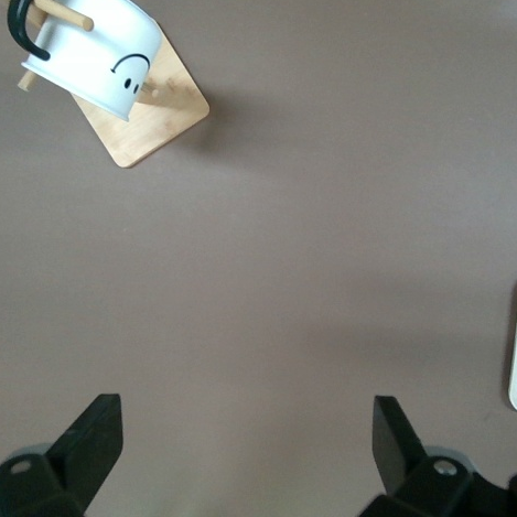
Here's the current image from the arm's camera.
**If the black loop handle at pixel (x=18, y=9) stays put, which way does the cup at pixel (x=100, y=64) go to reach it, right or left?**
left

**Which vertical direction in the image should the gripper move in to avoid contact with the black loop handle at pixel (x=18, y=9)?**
down

